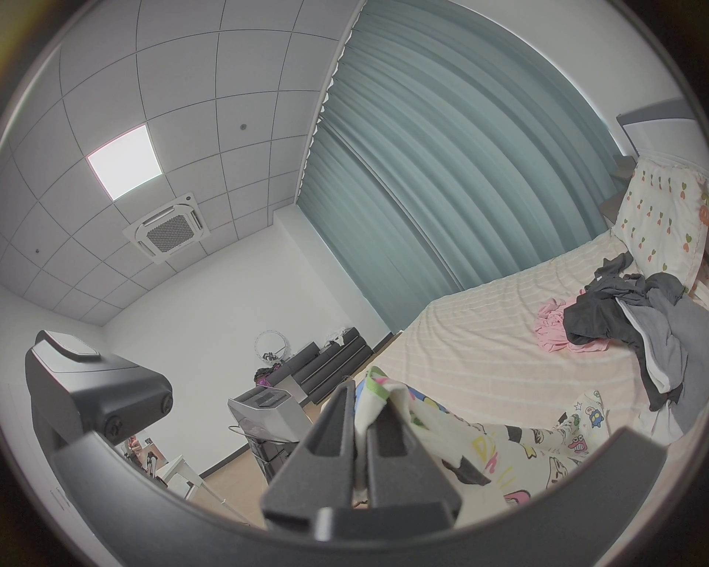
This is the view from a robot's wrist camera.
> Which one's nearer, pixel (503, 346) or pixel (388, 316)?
pixel (503, 346)
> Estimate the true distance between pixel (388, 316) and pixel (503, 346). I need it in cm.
~233 cm
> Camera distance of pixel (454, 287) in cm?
~179 cm
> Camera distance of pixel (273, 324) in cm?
~287 cm
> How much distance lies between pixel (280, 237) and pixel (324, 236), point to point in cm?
~88 cm
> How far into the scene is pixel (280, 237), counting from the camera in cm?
~333 cm
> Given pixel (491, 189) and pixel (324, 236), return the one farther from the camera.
pixel (324, 236)
